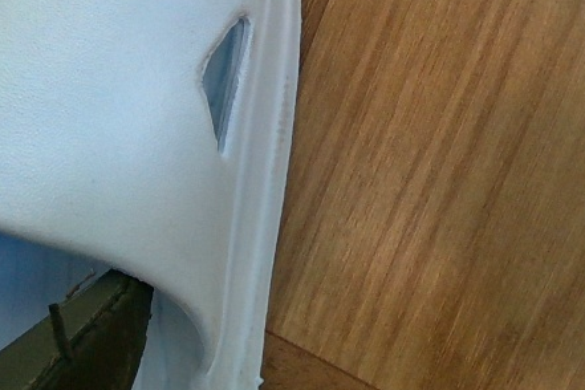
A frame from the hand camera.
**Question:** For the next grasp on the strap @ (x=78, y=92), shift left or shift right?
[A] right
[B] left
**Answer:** B

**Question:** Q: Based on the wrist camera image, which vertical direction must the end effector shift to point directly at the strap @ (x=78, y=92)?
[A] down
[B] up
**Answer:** B

